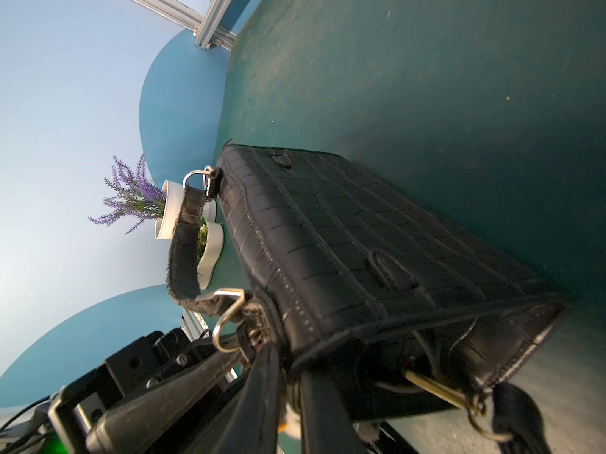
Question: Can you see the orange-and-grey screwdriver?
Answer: no

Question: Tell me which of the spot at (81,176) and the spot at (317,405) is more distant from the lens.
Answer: spot at (81,176)

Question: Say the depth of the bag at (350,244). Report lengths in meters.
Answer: 0.127

